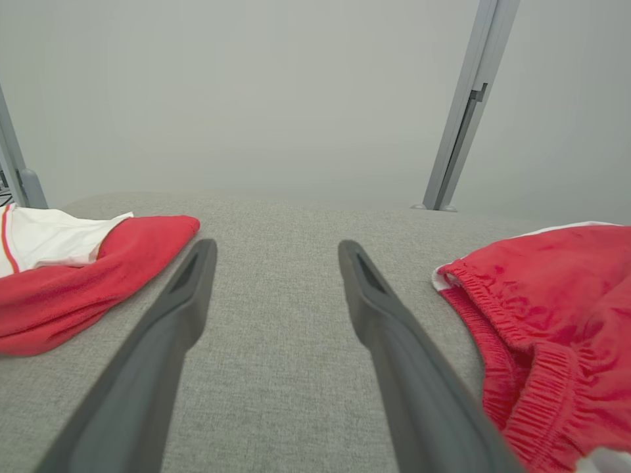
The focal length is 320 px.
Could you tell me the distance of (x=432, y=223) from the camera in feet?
1.31

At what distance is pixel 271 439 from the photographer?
0.17m

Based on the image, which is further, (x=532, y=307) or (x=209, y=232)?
(x=209, y=232)

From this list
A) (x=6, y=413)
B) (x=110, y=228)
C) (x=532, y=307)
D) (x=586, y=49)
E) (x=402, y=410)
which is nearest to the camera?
(x=402, y=410)

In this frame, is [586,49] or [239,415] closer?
[239,415]

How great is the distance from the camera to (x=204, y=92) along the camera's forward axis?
0.63m

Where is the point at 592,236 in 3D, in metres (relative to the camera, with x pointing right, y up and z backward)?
(0.256, 0.000, -0.313)

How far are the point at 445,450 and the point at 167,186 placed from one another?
0.80m

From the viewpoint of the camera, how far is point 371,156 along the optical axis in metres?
0.70

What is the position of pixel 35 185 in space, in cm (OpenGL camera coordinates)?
(-72.0, 13.1, -75.1)

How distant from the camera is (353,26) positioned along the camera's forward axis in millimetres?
572

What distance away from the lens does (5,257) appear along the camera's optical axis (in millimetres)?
228

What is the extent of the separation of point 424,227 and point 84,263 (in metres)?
0.34

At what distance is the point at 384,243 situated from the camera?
345 millimetres

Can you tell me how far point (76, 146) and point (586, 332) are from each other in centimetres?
91.5

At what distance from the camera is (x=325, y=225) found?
372 millimetres

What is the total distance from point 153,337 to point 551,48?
2.579 feet

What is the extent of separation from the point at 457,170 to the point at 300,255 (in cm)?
54.2

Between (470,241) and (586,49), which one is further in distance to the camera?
(586,49)

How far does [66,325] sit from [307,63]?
583mm

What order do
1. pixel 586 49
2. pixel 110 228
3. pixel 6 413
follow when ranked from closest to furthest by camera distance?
pixel 6 413, pixel 110 228, pixel 586 49

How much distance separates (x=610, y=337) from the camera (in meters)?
0.18

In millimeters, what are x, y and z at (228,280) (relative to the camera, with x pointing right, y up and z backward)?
(-74, -38, -270)
